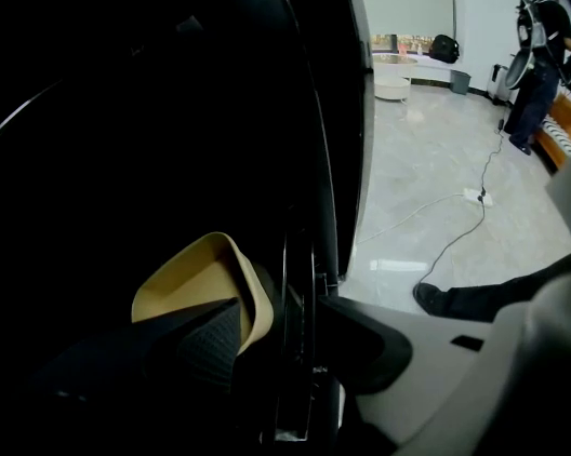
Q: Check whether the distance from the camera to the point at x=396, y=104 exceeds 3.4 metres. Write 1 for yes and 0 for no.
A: 0
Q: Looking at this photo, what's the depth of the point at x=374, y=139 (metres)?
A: approx. 1.183 metres
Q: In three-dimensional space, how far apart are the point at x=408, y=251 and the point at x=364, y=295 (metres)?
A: approx. 0.331 metres
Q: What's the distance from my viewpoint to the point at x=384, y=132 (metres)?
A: approx. 1.198 metres
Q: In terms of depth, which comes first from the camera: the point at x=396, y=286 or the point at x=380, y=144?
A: the point at x=396, y=286
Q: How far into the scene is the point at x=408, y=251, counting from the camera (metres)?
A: approx. 0.765 metres
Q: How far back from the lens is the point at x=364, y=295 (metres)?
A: approx. 0.748 metres
